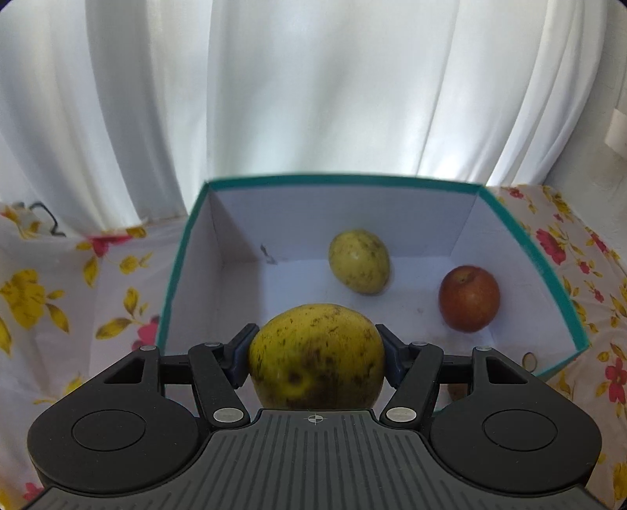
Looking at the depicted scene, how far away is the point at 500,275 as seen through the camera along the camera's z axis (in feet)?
0.843

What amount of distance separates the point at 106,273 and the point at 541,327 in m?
0.468

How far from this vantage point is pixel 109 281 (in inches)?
11.35

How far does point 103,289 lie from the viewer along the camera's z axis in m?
0.278

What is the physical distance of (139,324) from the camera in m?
0.258

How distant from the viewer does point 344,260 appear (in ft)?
0.881

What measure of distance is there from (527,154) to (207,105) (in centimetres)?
60.4

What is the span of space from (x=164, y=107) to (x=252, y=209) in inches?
6.29

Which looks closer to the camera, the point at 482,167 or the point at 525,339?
the point at 525,339

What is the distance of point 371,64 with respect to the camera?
0.962 ft

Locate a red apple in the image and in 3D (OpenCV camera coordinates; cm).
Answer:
(468, 298), at (14.1, 3.6, 24.0)

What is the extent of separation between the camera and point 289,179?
0.843 feet

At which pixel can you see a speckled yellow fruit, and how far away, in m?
(317,353), 0.099 m

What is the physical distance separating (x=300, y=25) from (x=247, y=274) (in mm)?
281

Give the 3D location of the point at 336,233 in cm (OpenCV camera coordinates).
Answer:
(2.3, -2.7, 30.7)

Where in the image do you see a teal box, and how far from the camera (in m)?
(171, 274), 0.169 m

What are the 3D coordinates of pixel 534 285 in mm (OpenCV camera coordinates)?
(198, 24, 209)

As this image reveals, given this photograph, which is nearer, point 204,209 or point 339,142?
point 204,209

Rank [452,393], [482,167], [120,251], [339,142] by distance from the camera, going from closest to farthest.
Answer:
[452,393] → [120,251] → [339,142] → [482,167]

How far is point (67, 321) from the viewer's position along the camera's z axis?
22.5 cm
